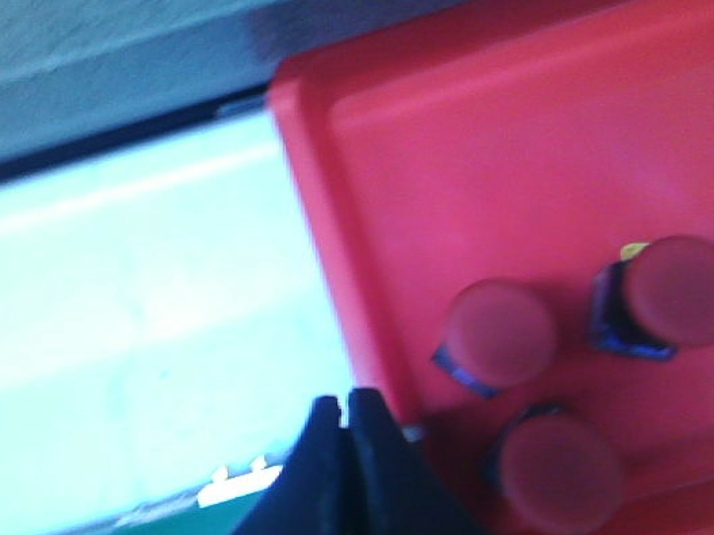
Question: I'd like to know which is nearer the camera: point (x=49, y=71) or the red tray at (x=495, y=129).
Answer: point (x=49, y=71)

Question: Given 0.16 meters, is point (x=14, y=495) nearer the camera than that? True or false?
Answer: false

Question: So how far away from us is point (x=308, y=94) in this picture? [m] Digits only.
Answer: 0.308

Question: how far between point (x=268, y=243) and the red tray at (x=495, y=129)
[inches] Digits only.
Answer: 4.8

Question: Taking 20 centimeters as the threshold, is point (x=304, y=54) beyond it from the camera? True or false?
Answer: true

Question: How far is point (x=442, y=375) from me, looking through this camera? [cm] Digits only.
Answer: 29.9

